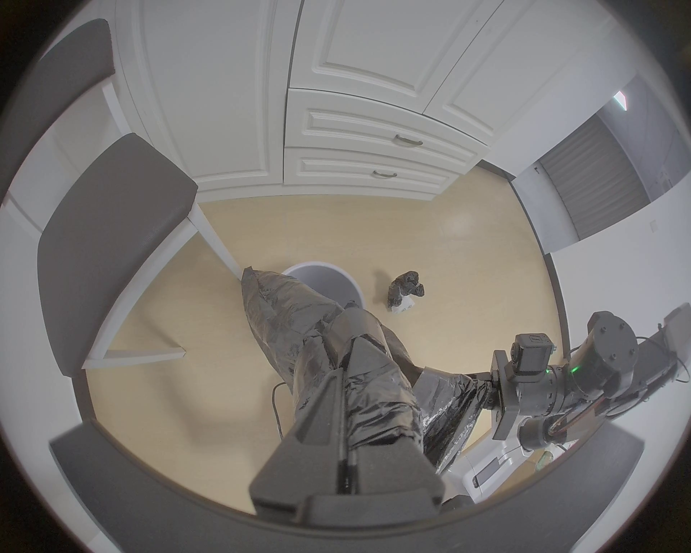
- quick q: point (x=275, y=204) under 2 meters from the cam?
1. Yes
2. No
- 1
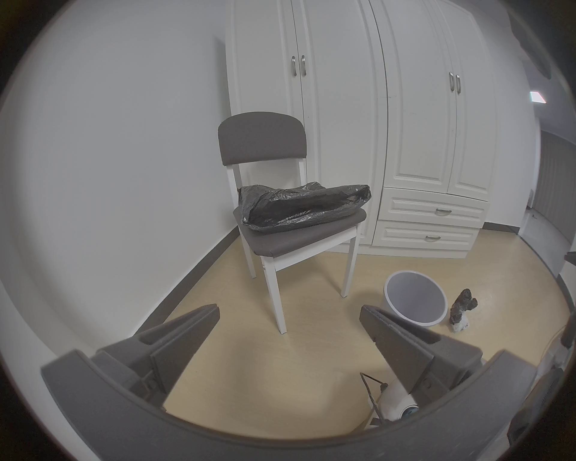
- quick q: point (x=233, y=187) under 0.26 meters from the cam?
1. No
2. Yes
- 1
